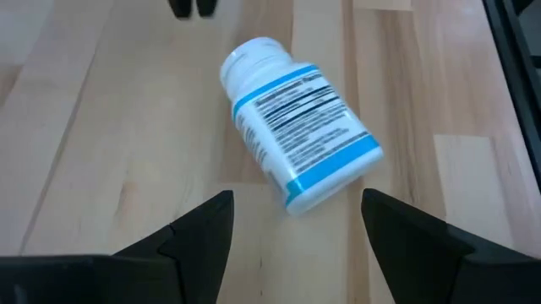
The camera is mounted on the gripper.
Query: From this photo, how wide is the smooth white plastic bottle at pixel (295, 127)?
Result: I'd put it at 4.7 cm.
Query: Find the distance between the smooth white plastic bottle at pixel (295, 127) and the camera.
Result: It's 11.7 cm away.
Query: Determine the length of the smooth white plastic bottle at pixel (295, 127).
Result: around 8.4 cm
